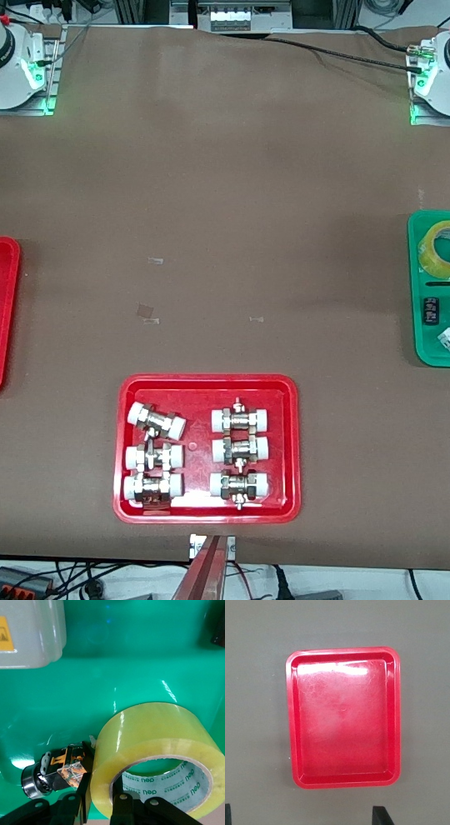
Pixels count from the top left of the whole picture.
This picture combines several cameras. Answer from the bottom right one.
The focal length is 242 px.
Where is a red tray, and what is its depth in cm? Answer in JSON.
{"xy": [343, 726], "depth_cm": 60.1}
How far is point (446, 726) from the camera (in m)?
0.600
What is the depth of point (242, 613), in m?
0.569
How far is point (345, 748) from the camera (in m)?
0.608
